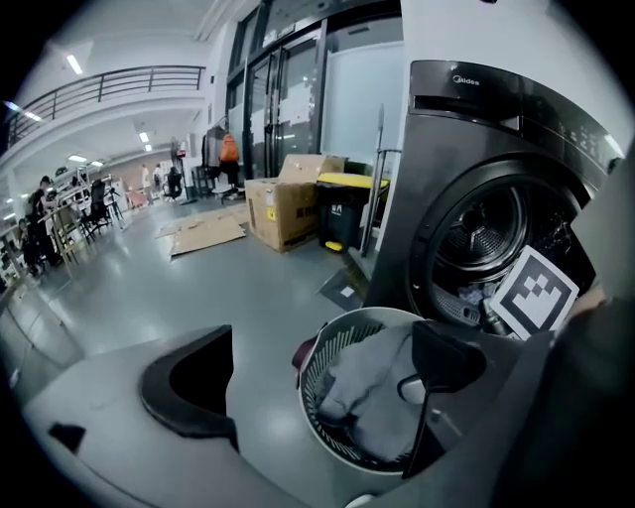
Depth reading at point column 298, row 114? 55.4 inches.
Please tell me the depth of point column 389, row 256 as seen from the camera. 13.2 inches.
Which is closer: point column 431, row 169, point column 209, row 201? Point column 431, row 169.
